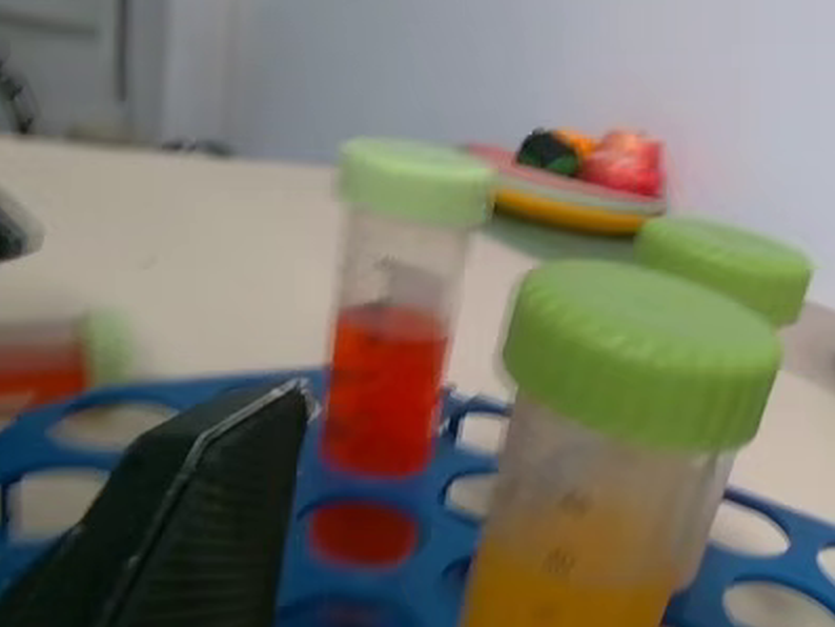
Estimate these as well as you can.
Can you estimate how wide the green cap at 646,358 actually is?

3.3 cm

